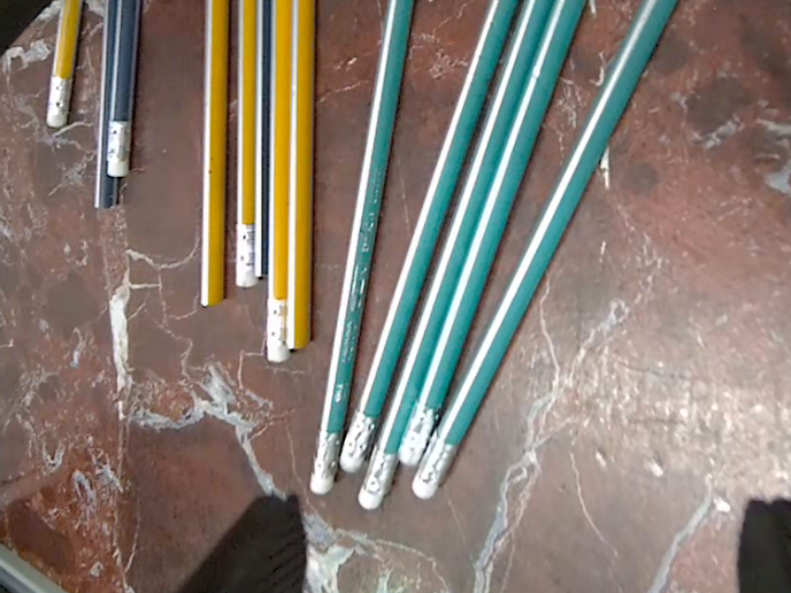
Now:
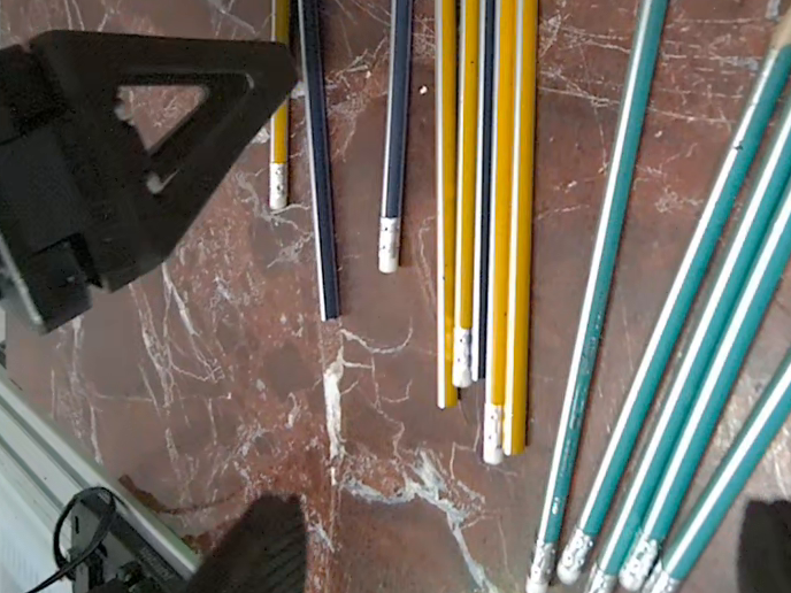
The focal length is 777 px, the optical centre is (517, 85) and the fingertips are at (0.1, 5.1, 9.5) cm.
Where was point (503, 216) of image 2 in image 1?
[283, 101]
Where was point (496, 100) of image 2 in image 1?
out of view
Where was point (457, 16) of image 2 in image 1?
out of view
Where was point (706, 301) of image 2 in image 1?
[473, 157]
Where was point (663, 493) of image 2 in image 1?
[437, 358]
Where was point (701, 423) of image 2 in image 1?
[471, 281]
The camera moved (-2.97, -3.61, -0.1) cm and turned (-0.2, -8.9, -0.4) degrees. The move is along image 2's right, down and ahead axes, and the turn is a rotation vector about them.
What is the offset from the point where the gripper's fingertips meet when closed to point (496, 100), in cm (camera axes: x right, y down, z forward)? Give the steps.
Match in image 1: out of view, so can't triangulate
Depth ≈ 24.8 cm
Right of the camera = (x - centre x) * depth / focal length = (496 - 517) * 24.8 / 777 = -0.7 cm
Down from the camera = (y - centre y) * depth / focal length = (100 - 85) * 24.8 / 777 = 0.5 cm
From the fingertips = (right, down, depth) - fingertips = (-0.7, 0.5, 24.8) - (0.1, 5.1, 9.5) = (-0.8, -4.6, 15.3) cm
If I closed now, would that point be between the fingertips? no
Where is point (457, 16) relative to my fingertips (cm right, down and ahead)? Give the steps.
Match in image 1: out of view, so can't triangulate
Depth ≈ 26.4 cm
Right of the camera ≈ -2.1 cm
Down from the camera ≈ -2.2 cm
From the fingertips = (right, down, depth) - fingertips = (-2.1, -2.2, 26.4) - (0.1, 5.1, 9.5) = (-2.2, -7.3, 16.9) cm
If I closed now, would that point be between the fingertips? no
